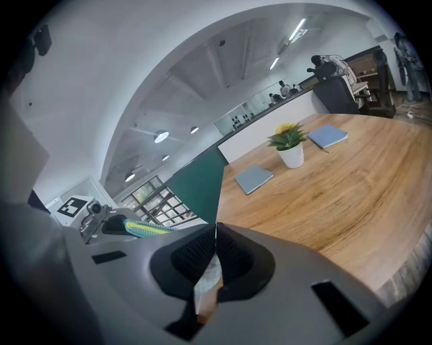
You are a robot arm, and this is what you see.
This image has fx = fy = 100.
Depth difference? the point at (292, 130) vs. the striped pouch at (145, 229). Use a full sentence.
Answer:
The extra depth of the point at (292, 130) over the striped pouch at (145, 229) is 8.5 in.
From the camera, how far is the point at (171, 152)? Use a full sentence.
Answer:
The estimated depth of the point at (171, 152) from the camera is 209.9 in.
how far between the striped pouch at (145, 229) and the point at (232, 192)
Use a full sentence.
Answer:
Going straight from the striped pouch at (145, 229) to the point at (232, 192) covers 18.0 in.
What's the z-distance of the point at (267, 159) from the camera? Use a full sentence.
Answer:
The estimated depth of the point at (267, 159) from the camera is 22.7 in.
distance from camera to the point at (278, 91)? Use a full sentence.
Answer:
From the viewpoint of this photo, the point at (278, 91) is 156.4 in away.
